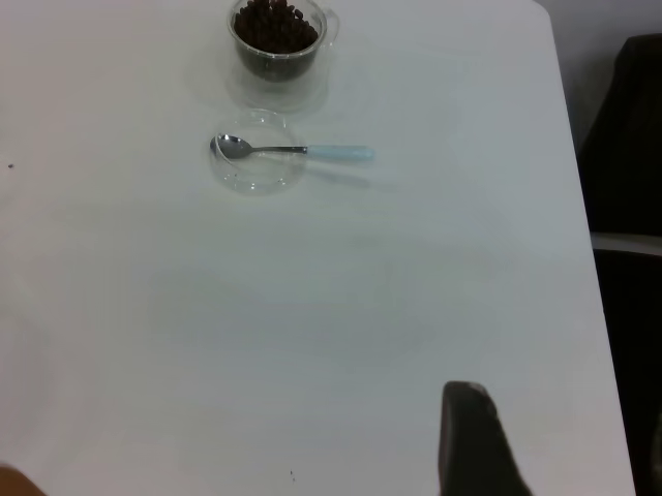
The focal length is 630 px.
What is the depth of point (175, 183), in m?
0.547
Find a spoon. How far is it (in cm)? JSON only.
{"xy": [233, 147], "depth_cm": 56.4}
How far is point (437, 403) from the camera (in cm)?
47.2
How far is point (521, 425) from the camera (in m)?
0.470
